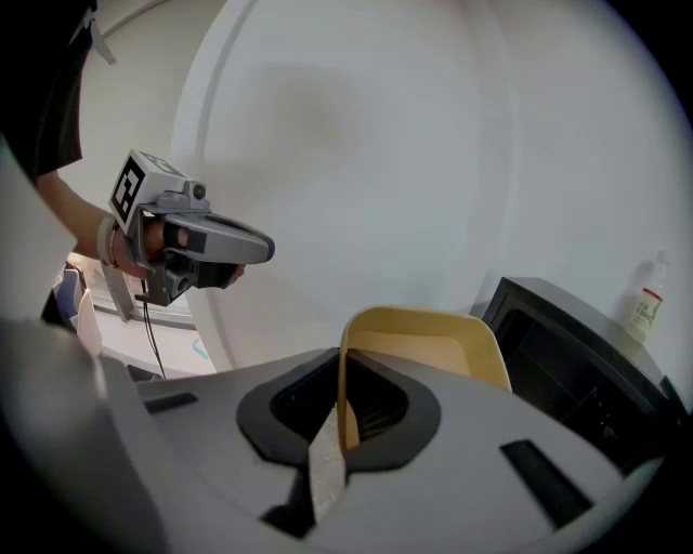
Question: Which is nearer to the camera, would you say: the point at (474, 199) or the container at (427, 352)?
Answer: container at (427, 352)

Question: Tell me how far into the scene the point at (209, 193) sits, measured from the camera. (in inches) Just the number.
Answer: 13.1

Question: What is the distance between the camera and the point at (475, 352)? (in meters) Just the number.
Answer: 0.144

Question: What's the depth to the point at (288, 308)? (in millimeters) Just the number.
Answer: 512

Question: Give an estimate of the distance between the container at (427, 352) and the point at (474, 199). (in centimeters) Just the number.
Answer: 65.2

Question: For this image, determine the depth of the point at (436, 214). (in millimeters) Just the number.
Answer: 507

